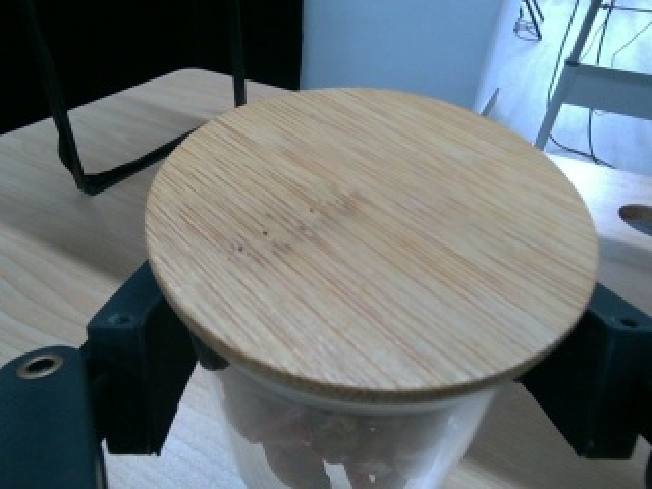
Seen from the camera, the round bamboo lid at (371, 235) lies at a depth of 0.063 meters.
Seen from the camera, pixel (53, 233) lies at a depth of 0.272 meters.
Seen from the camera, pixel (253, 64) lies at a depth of 1.443 meters.
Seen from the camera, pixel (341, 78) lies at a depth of 1.825 meters.
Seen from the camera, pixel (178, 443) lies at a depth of 0.180 meters.
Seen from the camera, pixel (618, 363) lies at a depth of 0.066 meters.
